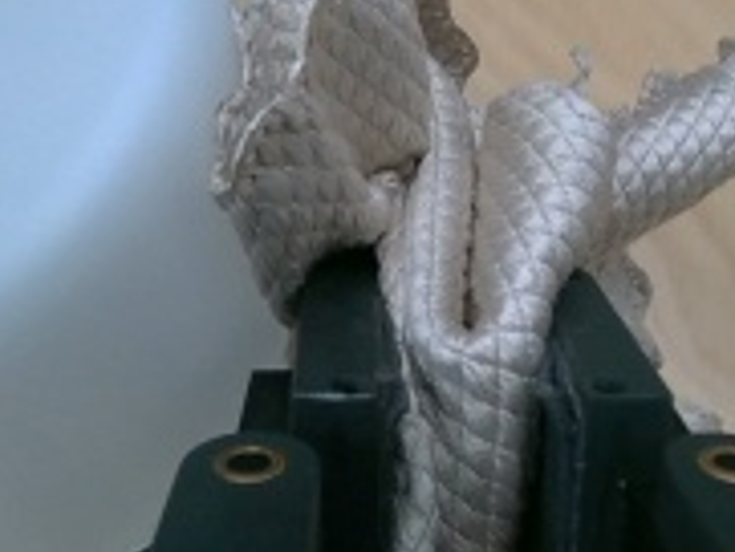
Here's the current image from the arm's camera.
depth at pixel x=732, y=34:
9 inches
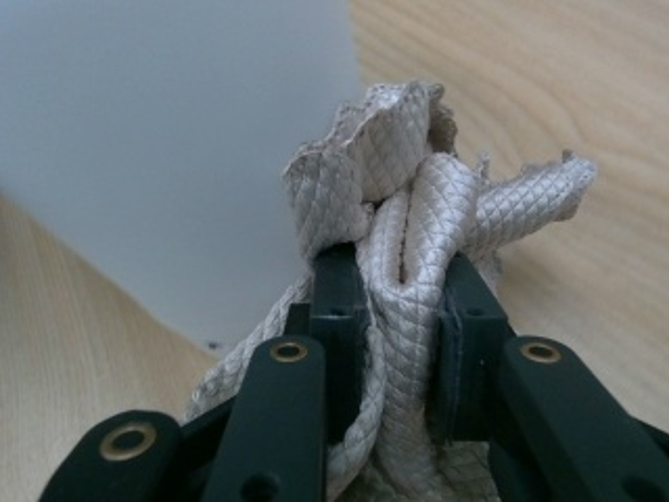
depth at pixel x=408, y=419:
3 inches
